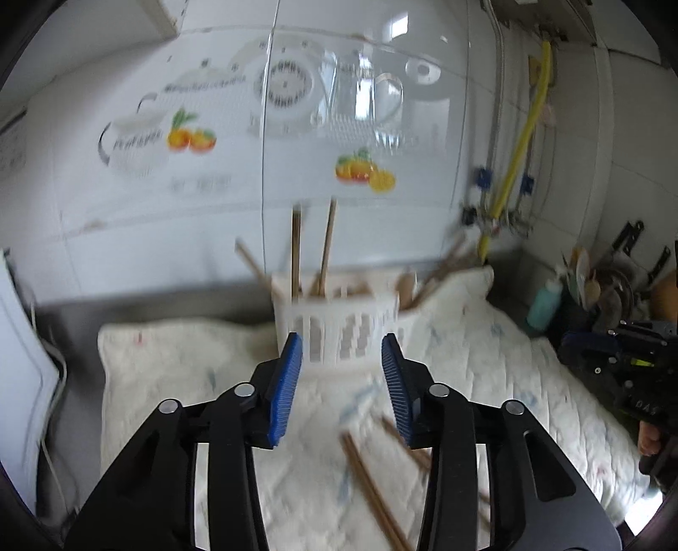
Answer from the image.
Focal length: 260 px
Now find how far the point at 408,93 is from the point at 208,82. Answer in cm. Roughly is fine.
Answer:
28
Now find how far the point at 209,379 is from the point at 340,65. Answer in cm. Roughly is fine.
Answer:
47
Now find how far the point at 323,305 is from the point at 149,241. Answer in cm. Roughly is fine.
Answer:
25
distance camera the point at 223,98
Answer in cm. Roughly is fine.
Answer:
24
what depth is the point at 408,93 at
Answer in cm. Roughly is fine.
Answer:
31
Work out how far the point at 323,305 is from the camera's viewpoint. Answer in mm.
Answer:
287
